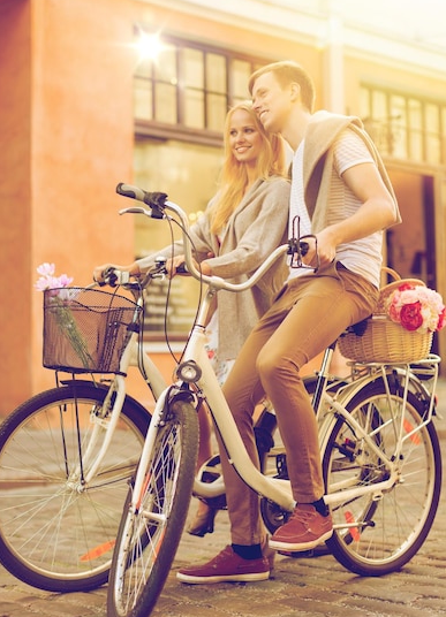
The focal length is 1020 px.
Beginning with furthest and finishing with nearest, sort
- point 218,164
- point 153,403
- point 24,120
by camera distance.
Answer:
point 218,164 → point 24,120 → point 153,403

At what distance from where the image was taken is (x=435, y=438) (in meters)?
4.12

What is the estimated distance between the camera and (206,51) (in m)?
10.3

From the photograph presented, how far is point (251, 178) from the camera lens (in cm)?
412

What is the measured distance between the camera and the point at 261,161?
13.3 feet

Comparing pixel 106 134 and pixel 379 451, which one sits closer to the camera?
pixel 379 451

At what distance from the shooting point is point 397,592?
143 inches

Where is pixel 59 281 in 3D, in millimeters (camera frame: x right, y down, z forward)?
(-574, -95, 3555)

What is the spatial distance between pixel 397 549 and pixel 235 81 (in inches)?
293

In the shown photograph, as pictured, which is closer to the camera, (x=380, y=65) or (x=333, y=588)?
(x=333, y=588)

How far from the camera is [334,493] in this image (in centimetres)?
374

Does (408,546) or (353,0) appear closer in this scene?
(408,546)

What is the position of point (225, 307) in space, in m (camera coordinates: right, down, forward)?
(0.01, 0.00, 4.06)

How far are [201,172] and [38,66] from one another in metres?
2.14

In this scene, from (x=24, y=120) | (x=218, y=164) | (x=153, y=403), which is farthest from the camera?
(x=218, y=164)

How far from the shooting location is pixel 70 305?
3.35 meters

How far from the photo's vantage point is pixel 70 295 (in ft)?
11.1

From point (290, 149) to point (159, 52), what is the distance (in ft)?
20.4

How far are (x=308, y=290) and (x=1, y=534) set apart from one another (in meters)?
1.34

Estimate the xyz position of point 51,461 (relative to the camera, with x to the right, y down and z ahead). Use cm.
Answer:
(-62, 55, 367)

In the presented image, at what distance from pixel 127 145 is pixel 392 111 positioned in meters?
4.13

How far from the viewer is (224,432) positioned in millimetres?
3493

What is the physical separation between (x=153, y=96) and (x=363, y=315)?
21.8 ft
